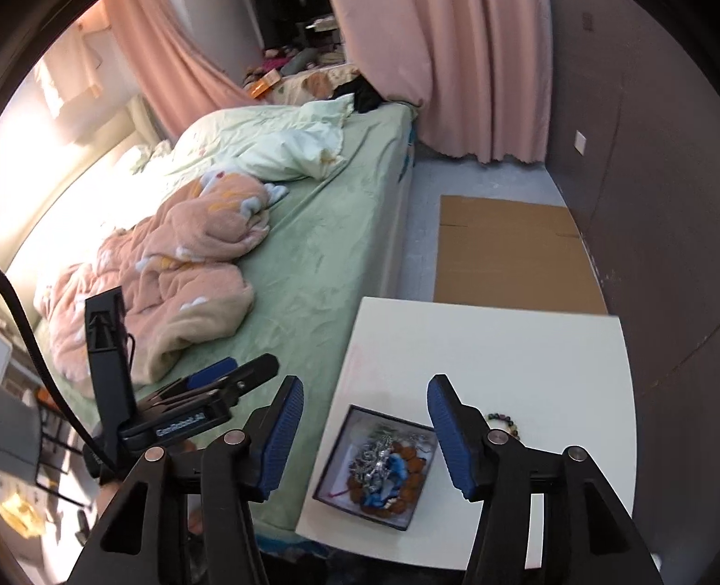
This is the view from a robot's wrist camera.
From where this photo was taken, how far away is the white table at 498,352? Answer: 35.2 cm from the camera.
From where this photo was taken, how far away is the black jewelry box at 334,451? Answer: 27.0 cm from the camera.
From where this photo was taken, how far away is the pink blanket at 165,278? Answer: 50.5 cm from the camera.
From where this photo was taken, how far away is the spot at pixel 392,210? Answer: 78.0 cm from the camera.
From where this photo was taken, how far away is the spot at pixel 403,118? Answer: 104.6 cm from the camera.
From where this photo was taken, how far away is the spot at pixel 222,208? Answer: 51.1 cm from the camera.
